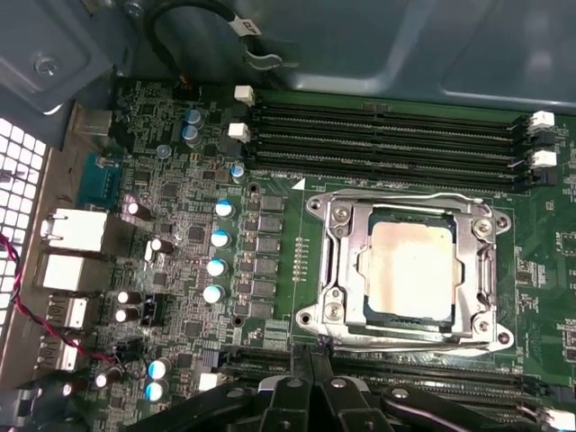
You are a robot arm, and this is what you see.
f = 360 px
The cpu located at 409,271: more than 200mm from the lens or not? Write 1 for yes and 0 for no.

0

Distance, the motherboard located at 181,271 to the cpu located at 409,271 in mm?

About 111mm

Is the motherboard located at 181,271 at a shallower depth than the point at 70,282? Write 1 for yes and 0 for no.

0

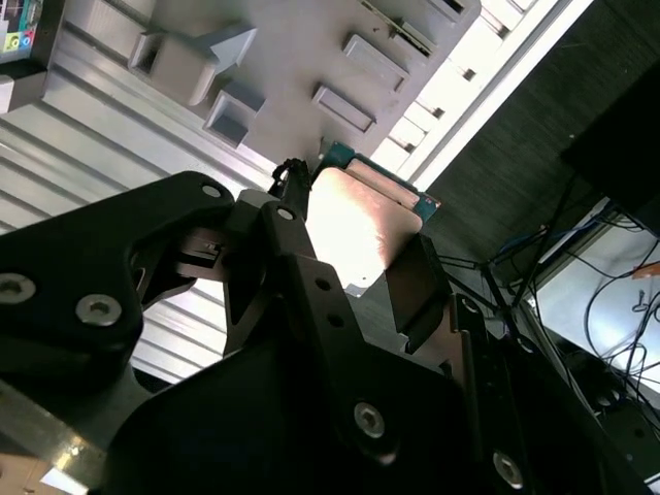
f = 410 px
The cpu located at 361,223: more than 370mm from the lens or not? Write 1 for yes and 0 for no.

0

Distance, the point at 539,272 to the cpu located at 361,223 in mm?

About 1348mm

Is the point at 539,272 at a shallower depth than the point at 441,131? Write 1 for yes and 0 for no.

0

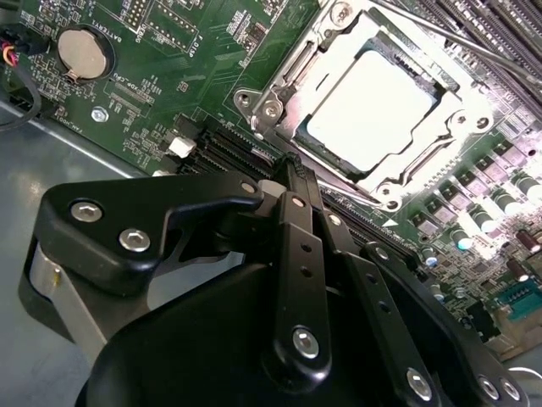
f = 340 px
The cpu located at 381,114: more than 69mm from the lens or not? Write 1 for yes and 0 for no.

1

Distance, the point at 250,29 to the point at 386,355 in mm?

About 128mm

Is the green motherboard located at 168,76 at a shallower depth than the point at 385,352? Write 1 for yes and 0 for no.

0

